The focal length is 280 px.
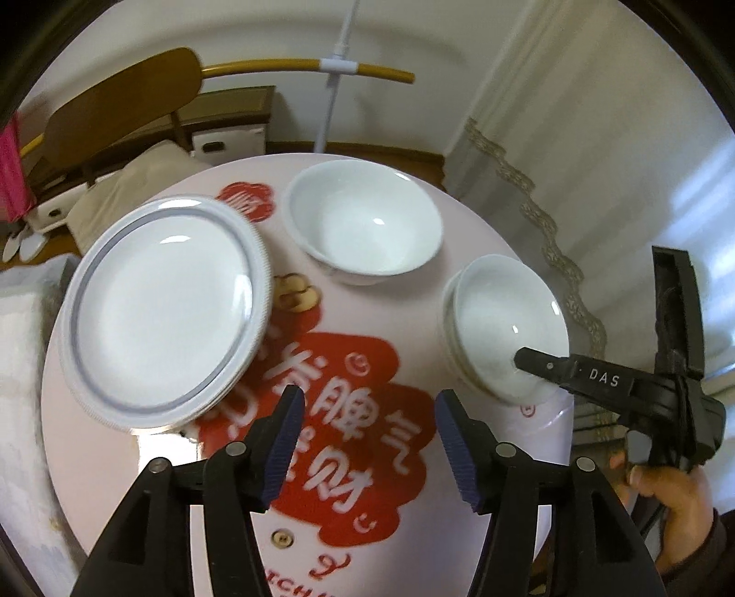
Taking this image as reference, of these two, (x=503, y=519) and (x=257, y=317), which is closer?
(x=503, y=519)

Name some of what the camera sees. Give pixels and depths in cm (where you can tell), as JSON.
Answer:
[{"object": "large white bowl", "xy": [362, 223], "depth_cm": 27.2}, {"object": "wooden chair", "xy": [124, 105]}, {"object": "round table", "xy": [403, 458], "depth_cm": 22.9}, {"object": "white lamp stand", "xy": [336, 77], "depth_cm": 76.3}]

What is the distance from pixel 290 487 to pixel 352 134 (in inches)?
61.64

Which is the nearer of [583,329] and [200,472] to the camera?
[200,472]

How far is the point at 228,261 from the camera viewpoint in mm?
231

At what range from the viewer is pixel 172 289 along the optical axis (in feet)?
0.74

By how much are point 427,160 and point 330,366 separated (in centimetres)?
164.8

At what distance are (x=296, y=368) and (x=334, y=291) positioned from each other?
0.272 feet

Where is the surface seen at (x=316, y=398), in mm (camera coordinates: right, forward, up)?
(-43, 232, -66)

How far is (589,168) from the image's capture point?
645mm

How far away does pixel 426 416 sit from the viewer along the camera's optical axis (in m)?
0.25

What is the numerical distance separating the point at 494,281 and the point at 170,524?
0.890 feet

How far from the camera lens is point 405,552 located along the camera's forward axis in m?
0.20

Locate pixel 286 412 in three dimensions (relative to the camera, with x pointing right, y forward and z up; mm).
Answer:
(-30, 100, -34)

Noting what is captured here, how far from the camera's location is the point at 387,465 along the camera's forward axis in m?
0.22

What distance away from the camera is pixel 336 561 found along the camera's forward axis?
18.3 cm

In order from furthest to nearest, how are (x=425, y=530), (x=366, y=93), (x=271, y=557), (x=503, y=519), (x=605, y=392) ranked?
1. (x=366, y=93)
2. (x=425, y=530)
3. (x=271, y=557)
4. (x=605, y=392)
5. (x=503, y=519)

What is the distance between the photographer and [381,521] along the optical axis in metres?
0.20
